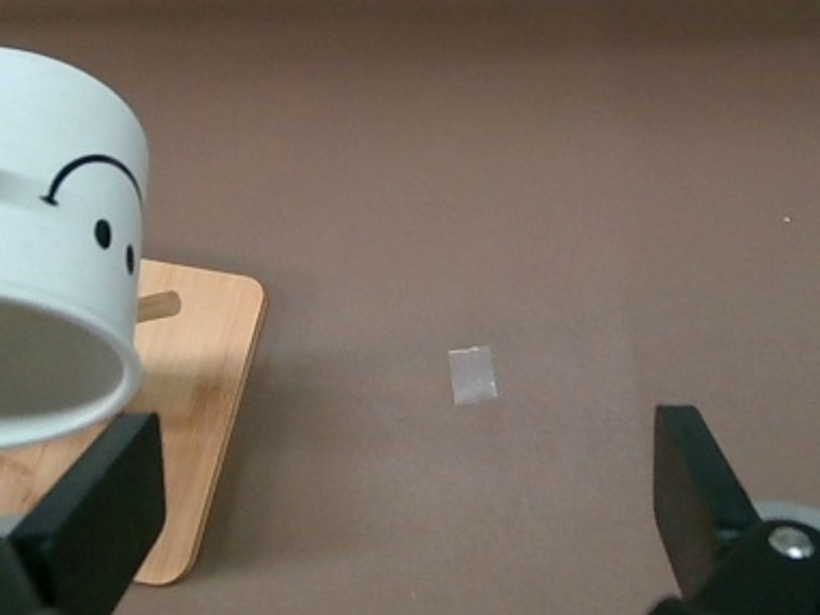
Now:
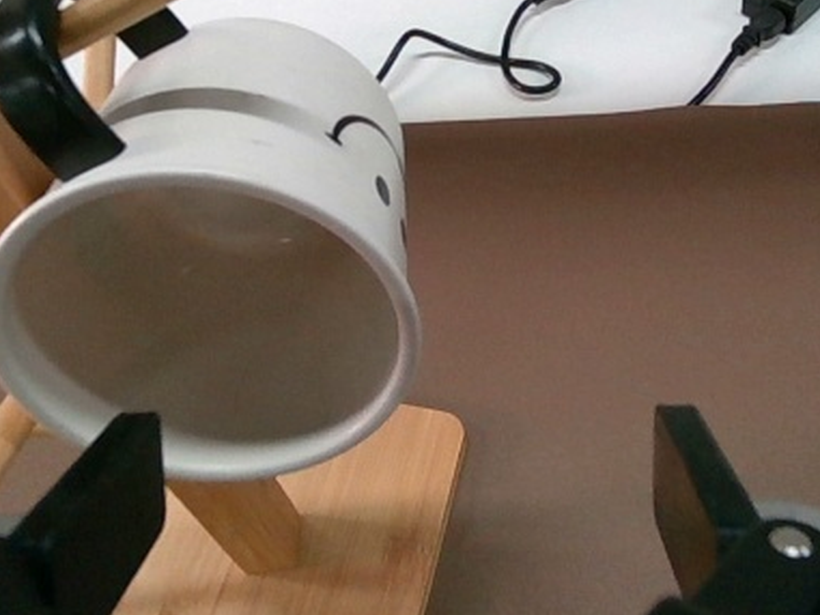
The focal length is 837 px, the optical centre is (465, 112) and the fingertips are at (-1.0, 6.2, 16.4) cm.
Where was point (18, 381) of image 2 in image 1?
out of view
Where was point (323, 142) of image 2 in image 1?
[37, 209]
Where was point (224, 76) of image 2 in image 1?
out of view
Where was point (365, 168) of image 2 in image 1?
[84, 218]
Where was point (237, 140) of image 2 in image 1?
out of view
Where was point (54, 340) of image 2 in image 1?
out of view
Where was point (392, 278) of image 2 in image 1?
[104, 333]
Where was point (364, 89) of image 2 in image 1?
[95, 117]
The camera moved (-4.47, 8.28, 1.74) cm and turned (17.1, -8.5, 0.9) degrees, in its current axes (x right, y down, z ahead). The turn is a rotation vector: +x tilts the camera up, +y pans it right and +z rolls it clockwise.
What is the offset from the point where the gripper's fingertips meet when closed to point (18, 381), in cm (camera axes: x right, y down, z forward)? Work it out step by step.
In image 1: out of view, so can't triangulate
Estimated depth ≈ 18.8 cm
Right of the camera ≈ -10.2 cm
Down from the camera ≈ 6.1 cm
Offset = (right, down, depth) - fingertips = (-10.2, 6.1, 18.8) - (-1.0, 6.2, 16.4) = (-9.2, -0.1, 2.4) cm
Would the fingertips close on that exact spot? no
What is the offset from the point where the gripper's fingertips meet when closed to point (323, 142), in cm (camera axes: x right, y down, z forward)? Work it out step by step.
In image 1: (37, 209)
Lens distortion: small
Corrected for the turn = (37, 209) rotated by (-17.1, 8.5, -0.9) degrees = (160, 471)
Disparity in y = 471 - 142 = 329 px
Pixels from centre = 471 - 112 = 359 px
Depth = (focal length * move down - pixels from centre * move ahead) / disparity = (837 * 8.28 - 359 * 1.74) / 329 = (6930.36 - 624.66) / 329 = 6305.7 / 329 = 19.2 cm
Right of the camera = (x - centre x) * depth / focal length = (323 - 465) * 19.2 / 837 = -3.3 cm
Down from the camera = (y - centre y) * depth / focal length = (142 - 112) * 19.2 / 837 = 0.7 cm
Offset = (right, down, depth) - fingertips = (-3.3, 0.7, 19.2) - (-1.0, 6.2, 16.4) = (-2.3, -5.5, 2.8) cm
Would the fingertips close on that exact spot? no
